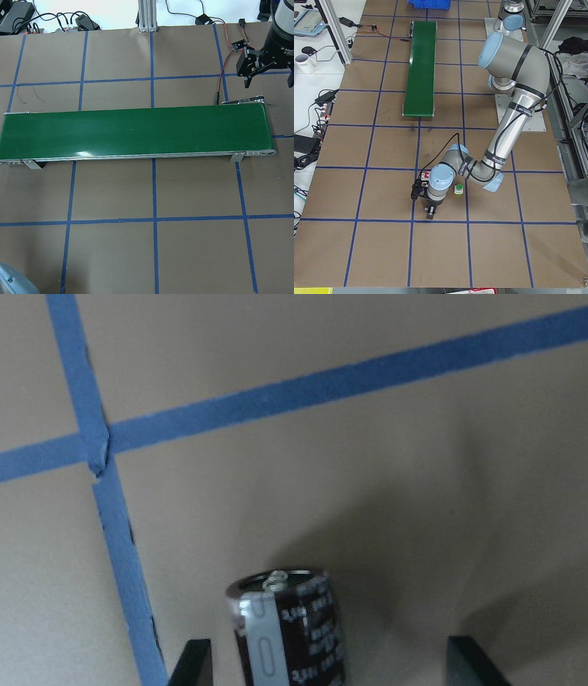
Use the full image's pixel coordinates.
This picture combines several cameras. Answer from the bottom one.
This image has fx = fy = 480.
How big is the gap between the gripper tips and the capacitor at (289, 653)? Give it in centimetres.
approx. 4.0 cm
